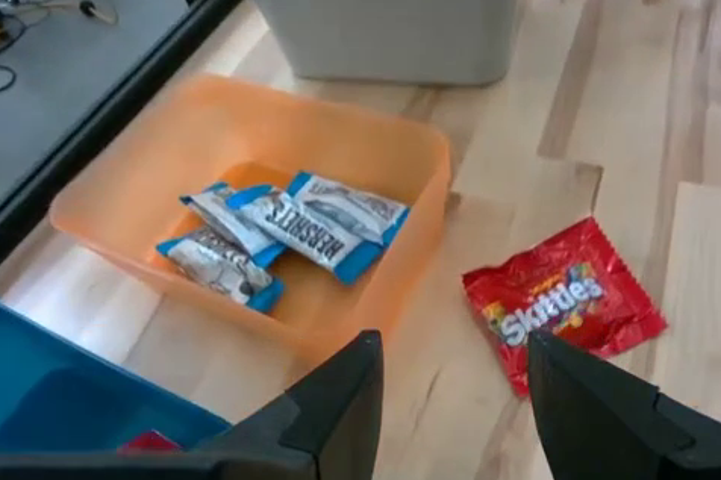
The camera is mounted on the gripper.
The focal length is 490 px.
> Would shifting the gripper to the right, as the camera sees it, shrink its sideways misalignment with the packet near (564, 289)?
yes
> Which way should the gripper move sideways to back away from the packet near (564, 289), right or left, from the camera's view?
left
